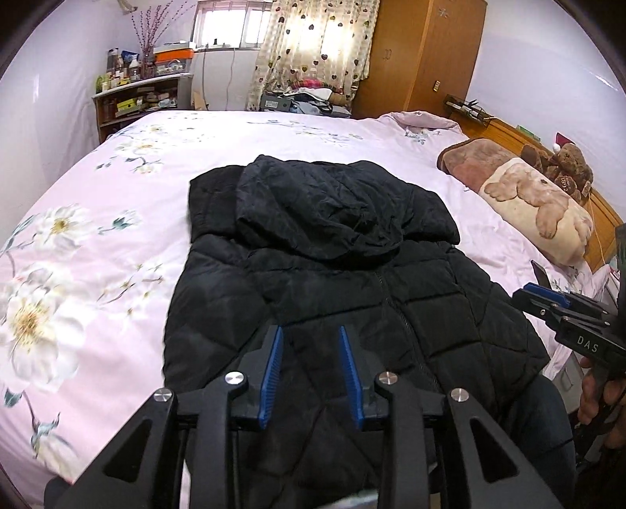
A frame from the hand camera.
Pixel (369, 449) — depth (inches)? ~6.0 inches
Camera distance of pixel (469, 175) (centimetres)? ~78.9 centimetres
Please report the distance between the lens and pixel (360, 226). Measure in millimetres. ~321 millimetres
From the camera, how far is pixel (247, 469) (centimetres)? ~12.1 centimetres
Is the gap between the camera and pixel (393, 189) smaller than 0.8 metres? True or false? true
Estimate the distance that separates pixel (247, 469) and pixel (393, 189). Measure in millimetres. ~438 millimetres
